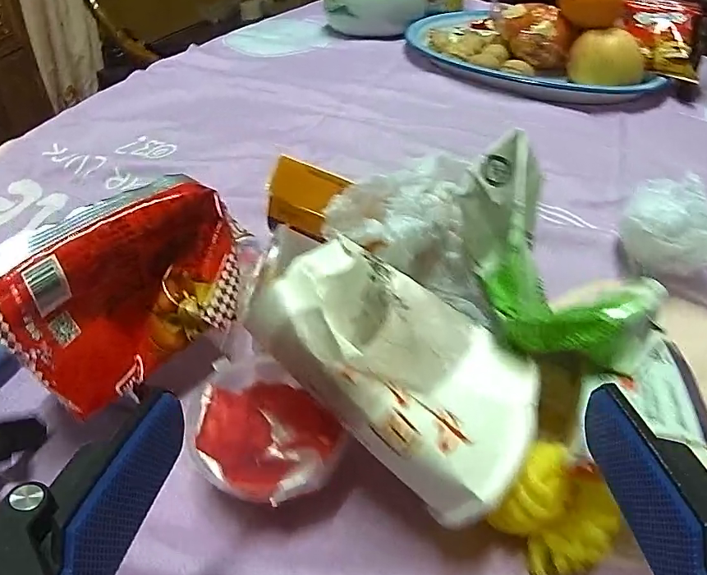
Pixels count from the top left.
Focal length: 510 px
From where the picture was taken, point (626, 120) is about 40.5 cm away.
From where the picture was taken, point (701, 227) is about 21.4 cm away.
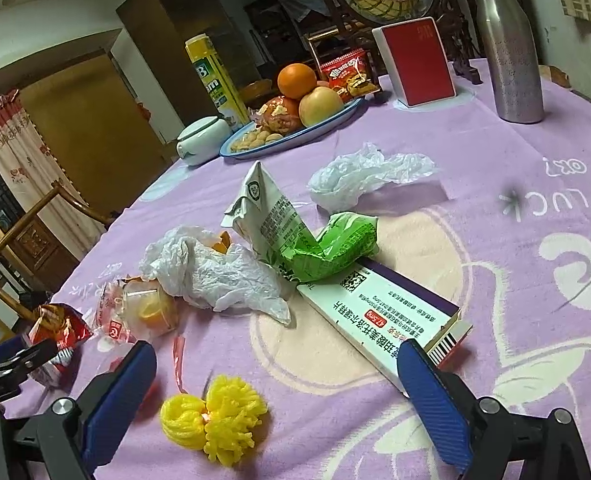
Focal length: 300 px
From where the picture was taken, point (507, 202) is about 19.7 cm away.
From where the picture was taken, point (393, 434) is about 11.4 cm away.
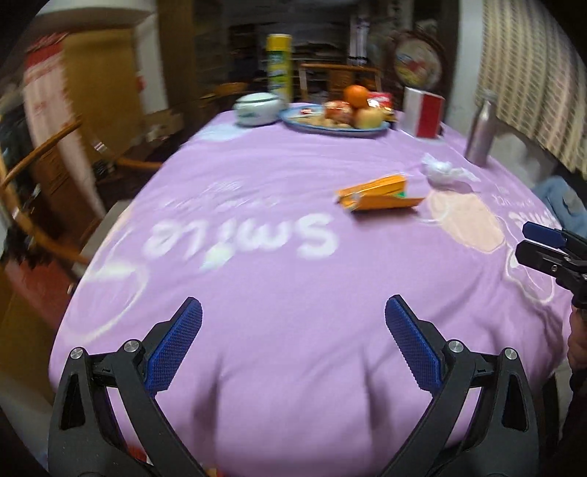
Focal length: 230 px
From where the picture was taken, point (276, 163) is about 40.1 cm away.
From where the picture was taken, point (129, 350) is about 5.7 cm away.
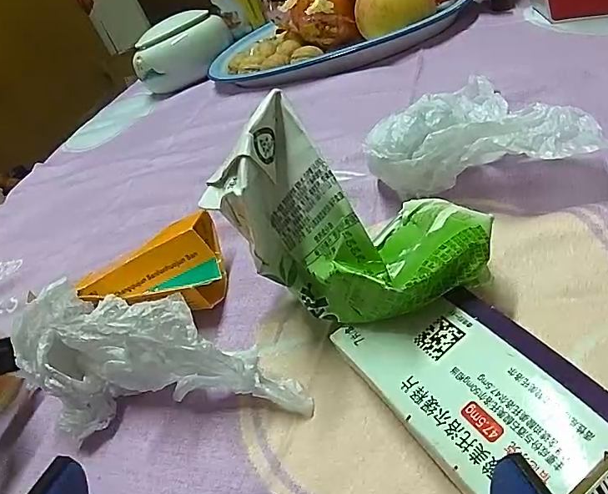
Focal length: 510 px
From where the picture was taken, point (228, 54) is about 62.9 cm away.
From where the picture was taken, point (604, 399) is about 11.0 cm away.
